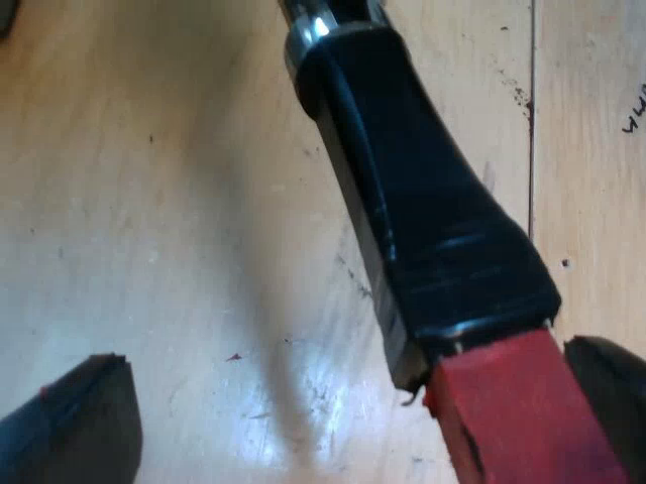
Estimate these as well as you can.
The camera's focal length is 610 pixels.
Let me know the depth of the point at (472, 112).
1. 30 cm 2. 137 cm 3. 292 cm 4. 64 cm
1
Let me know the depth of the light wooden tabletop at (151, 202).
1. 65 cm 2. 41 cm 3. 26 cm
3
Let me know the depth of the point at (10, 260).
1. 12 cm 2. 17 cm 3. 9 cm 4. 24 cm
4
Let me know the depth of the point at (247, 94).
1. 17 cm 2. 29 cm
2
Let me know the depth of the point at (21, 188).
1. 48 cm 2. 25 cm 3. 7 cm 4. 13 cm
2
